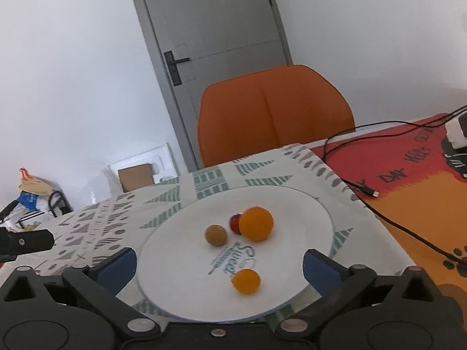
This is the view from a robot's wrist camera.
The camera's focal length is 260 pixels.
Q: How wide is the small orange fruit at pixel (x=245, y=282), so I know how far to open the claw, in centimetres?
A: The small orange fruit at pixel (x=245, y=282) measures 2.5 cm across.
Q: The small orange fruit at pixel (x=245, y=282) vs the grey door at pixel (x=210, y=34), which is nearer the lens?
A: Checking the small orange fruit at pixel (x=245, y=282) against the grey door at pixel (x=210, y=34), the one with less depth is the small orange fruit.
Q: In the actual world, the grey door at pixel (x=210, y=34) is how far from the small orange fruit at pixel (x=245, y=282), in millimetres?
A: Going straight from the grey door at pixel (x=210, y=34) to the small orange fruit at pixel (x=245, y=282) covers 1632 mm.
